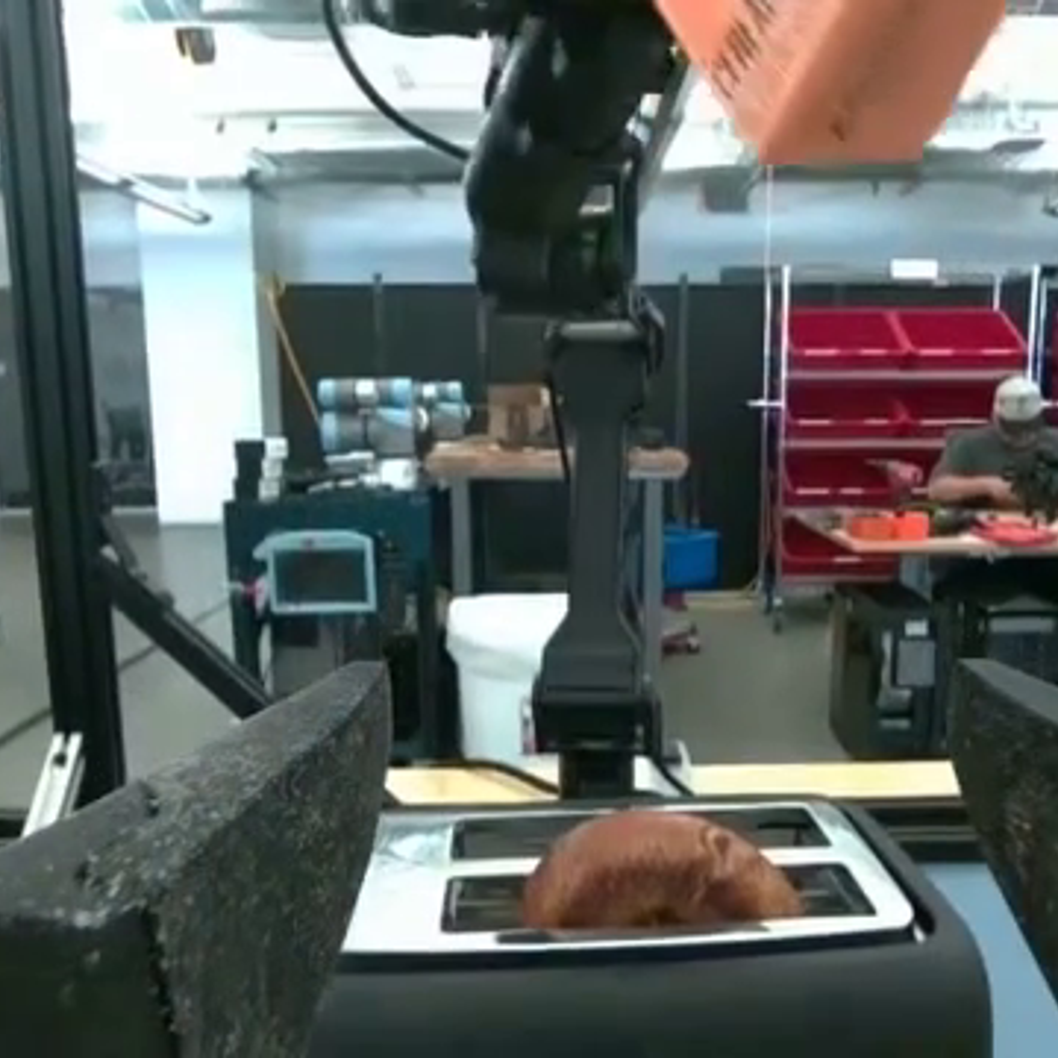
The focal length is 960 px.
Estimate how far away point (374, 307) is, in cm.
424.9
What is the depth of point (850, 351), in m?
3.697
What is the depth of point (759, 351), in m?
4.043
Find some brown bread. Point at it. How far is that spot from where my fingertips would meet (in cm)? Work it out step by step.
Where the fingertips would meet: pixel (668, 697), depth ≈ 10.9 cm
Brown bread: pixel (662, 877), depth ≈ 28.1 cm
Forward = object depth - fingertip depth = 28.1 - 10.9 = 17.2 cm
Right of the fingertips ≈ 1.5 cm
Down from the fingertips ≈ 8.3 cm
Distance = √(forward² + right² + down²) = √(17.2² + 1.5² + 8.3²) = 19.2 cm
